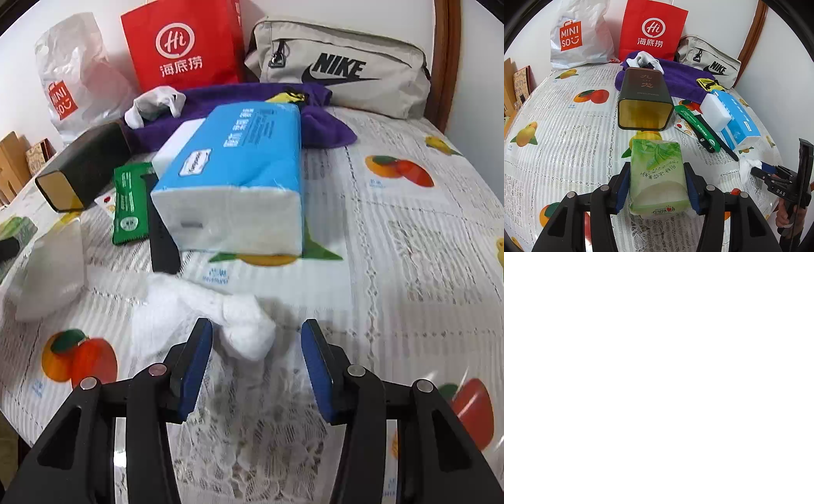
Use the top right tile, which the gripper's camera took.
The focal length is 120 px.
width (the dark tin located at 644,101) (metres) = 0.076
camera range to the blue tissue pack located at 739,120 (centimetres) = 20.7
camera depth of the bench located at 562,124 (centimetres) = 16.3
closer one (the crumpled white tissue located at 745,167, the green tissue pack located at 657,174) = green tissue pack
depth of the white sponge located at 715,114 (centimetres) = 23.1
